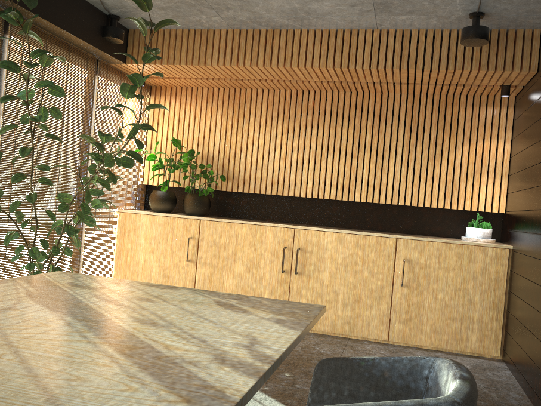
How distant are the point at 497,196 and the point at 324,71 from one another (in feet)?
8.56

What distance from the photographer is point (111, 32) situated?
19.6 ft

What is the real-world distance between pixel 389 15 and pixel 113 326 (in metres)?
4.35

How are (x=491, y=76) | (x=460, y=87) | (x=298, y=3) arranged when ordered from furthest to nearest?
1. (x=460, y=87)
2. (x=491, y=76)
3. (x=298, y=3)

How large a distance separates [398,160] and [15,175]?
4410 mm

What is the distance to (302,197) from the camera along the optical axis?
7264 millimetres

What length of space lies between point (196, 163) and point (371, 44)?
2.97 metres

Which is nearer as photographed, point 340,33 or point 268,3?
point 268,3

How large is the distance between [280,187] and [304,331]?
4769 mm

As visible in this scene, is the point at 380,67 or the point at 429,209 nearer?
the point at 380,67

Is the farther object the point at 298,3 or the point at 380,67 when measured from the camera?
the point at 380,67

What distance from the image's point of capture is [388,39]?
18.7 feet

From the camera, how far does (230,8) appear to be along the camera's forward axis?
5.51 meters

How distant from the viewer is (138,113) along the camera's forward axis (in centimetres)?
739

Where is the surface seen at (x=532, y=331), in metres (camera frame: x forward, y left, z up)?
(4.65, -2.32, -1.14)

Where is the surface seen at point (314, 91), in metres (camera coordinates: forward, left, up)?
(7.09, -0.59, 1.49)

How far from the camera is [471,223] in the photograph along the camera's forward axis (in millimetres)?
6380

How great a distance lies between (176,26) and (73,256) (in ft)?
9.69

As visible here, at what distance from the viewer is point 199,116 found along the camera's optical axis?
24.5 feet

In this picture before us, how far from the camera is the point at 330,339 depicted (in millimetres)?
6131

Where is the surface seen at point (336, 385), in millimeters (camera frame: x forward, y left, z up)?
(2297, -286, -794)

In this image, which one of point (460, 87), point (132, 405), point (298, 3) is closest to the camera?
point (132, 405)

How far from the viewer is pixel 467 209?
653cm
